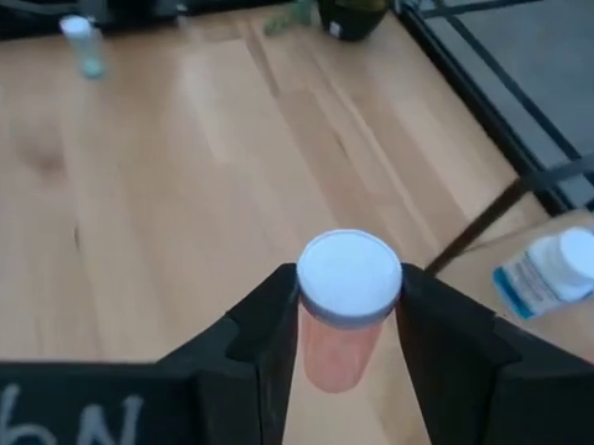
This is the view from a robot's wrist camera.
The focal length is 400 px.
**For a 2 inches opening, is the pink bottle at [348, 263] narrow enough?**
yes

